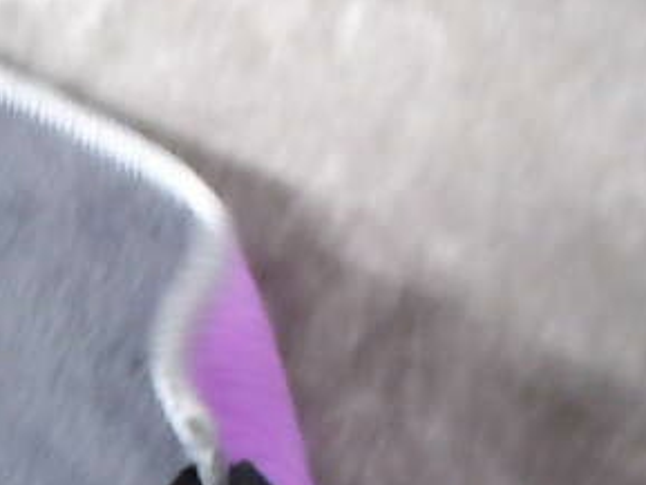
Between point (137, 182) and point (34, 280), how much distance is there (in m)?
0.03

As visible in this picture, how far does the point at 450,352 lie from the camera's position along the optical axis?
5.52 inches

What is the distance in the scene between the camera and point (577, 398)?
0.428ft

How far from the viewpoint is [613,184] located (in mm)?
135

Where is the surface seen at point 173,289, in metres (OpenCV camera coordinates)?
(-0.024, 0.008, 0.164)

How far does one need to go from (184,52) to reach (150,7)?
0.01m

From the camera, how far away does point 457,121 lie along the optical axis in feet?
0.48

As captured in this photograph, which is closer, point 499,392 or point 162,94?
point 499,392

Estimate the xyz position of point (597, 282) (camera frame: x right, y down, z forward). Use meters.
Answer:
(0.035, 0.005, 0.133)

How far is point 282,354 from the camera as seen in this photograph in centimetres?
15.3

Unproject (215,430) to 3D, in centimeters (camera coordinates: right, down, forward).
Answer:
(-1.4, 2.5, 13.4)

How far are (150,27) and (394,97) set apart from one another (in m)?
0.05

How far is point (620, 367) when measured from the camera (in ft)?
0.42

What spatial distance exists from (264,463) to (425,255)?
0.04 meters

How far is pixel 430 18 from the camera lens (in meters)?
0.15

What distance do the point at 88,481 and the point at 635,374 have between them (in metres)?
0.09

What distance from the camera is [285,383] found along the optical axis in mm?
151

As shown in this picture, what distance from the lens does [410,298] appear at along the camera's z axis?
0.475ft

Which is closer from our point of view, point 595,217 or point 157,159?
point 595,217
